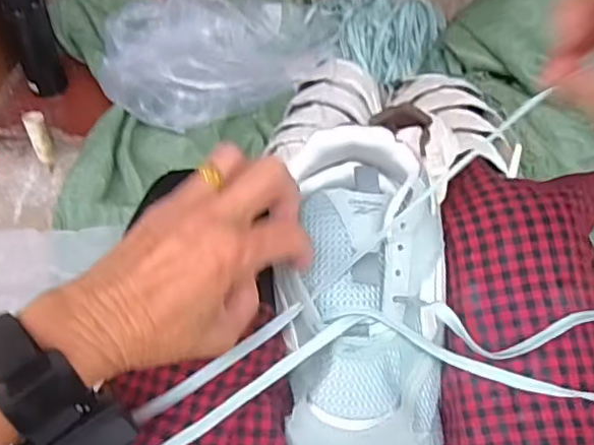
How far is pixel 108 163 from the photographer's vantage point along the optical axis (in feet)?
3.016

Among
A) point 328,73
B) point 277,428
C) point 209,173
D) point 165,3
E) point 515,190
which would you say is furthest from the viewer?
point 165,3

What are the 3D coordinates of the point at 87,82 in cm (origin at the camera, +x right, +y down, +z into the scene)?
(-37.4, -24.6, 106.7)

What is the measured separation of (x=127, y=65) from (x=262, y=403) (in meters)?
0.784

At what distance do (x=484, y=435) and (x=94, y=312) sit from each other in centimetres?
24.4

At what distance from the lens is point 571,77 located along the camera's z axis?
0.327 meters

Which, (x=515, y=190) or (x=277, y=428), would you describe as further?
(x=515, y=190)

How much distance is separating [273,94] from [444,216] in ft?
2.105

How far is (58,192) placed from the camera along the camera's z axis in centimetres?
93.6

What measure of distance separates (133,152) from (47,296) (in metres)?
0.678

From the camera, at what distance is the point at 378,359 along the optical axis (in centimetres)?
36.6

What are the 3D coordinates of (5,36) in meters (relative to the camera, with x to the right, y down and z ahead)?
(-0.475, -0.301, 0.971)

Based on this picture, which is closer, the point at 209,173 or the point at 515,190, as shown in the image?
the point at 209,173

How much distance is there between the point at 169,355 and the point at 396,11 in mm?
892

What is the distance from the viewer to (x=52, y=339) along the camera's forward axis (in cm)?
26.2

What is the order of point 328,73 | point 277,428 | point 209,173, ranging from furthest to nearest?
point 328,73
point 277,428
point 209,173

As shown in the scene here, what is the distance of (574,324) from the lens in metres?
0.373

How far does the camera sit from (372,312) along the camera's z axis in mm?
368

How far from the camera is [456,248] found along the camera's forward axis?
40.8 centimetres

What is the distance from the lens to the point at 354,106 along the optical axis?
33.26 inches

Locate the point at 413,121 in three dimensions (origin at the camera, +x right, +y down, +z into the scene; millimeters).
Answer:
(138, -119, 754)

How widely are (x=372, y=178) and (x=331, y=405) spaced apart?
152 millimetres
